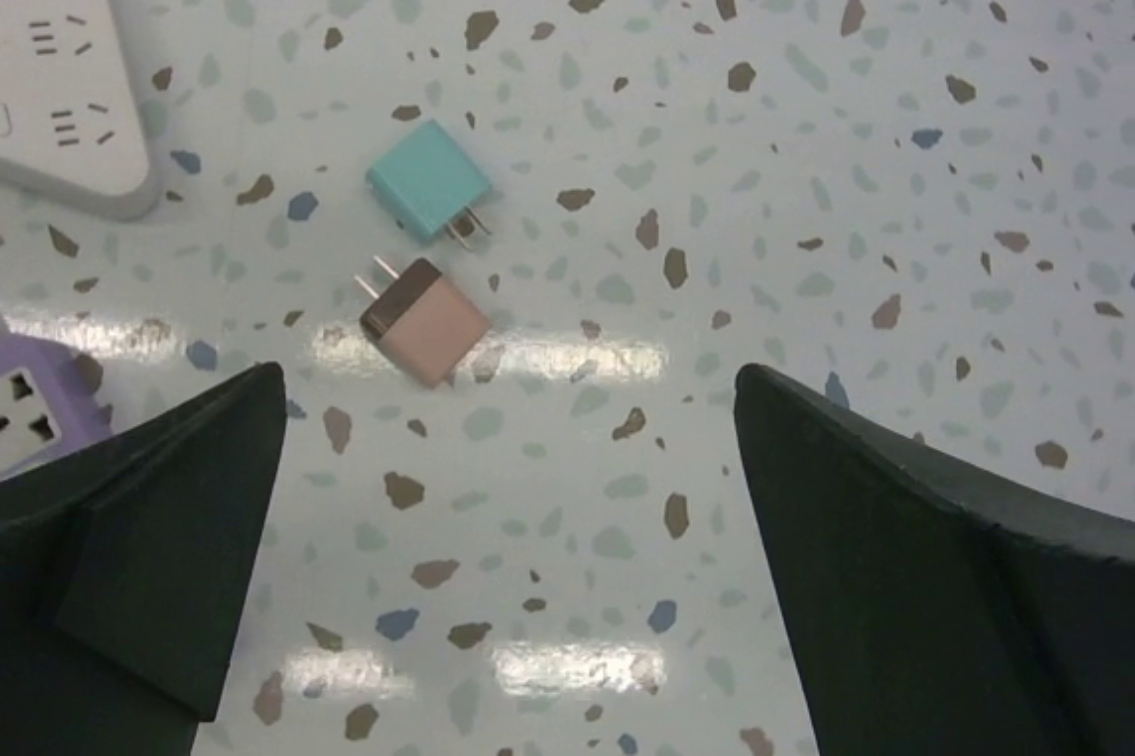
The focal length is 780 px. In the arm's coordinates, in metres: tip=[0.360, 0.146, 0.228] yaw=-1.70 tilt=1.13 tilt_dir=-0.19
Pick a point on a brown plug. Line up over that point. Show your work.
Brown plug: at (425, 324)
Going straight down, the gripper lands at: (451, 446)
Error right in the picture ≈ -0.014 m
Error up in the picture ≈ 0.050 m
Picture right, in the arm's axes = (cos(yaw), sin(yaw)) = (cos(-1.70), sin(-1.70)) = (-0.129, -0.992)
Picture up, in the arm's axes = (-sin(yaw), cos(yaw)) = (0.992, -0.129)
Move = error right · picture right + error up · picture up = -0.014 · (-0.129, -0.992) + 0.050 · (0.992, -0.129) = (0.051, 0.007) m
New position = tip + move = (0.360, 0.146) + (0.051, 0.007) = (0.411, 0.153) m
Distance to move = √(0.051² + 0.007²) = 0.051 m
Already lined up (within 0.02 m)? 0.051 ≥ 0.02, so no
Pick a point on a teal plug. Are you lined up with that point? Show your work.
Teal plug: at (427, 179)
Going straight down, the gripper lands at: (451, 446)
Error right in the picture ≈ -0.015 m
Error up in the picture ≈ 0.115 m
Picture right, in the arm's axes = (cos(yaw), sin(yaw)) = (cos(-1.70), sin(-1.70)) = (-0.129, -0.992)
Picture up, in the arm's axes = (-sin(yaw), cos(yaw)) = (0.992, -0.129)
Move = error right · picture right + error up · picture up = -0.015 · (-0.129, -0.992) + 0.115 · (0.992, -0.129) = (0.116, 0.000) m
New position = tip + move = (0.360, 0.146) + (0.116, 0.000) = (0.476, 0.146) m
Distance to move = √(0.116² + 0.000²) = 0.116 m
Lined up (within 0.02 m)? 0.116 ≥ 0.02, so no
